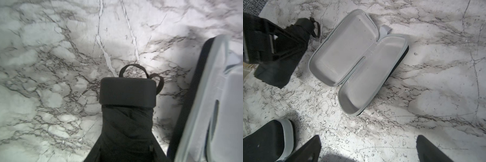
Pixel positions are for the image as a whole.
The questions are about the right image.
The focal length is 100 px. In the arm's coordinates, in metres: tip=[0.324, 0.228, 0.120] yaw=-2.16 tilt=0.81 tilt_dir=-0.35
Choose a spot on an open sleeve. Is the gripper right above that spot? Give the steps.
Open sleeve: pixel (353, 60)
Where the gripper would land: (383, 131)
Gap right in the image ≈ -0.064 m
Gap up in the image ≈ 0.148 m
Image right, in the arm's axes = (cos(yaw), sin(yaw)) = (cos(-2.16), sin(-2.16)) = (-0.556, -0.831)
Image up, in the arm's axes = (-sin(yaw), cos(yaw)) = (0.831, -0.556)
Move = gap right * image right + gap up * image up = -0.064 * (-0.556, -0.831) + 0.148 * (0.831, -0.556) = (0.159, -0.029) m
Target = tip + move = (0.324, 0.228) + (0.159, -0.029) = (0.483, 0.199) m
Length of the move = sqrt(0.159^2 + (-0.029)^2) = 0.162 m
Lined up (within 0.02 m)? 0.162 >= 0.02, so no
